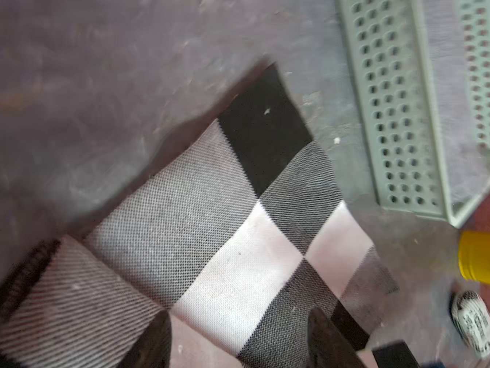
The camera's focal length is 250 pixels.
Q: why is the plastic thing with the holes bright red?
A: it isn't red, it's a pale greenish grey.
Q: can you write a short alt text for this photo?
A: a folded checkered cloth lies on a dull grey surface near a plastic piece full of holes.
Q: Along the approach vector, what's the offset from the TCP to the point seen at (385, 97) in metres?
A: 0.235 m ahead.
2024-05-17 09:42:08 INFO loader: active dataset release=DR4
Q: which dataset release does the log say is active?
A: DR4
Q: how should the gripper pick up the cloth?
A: pinch a loose edge and lift gently
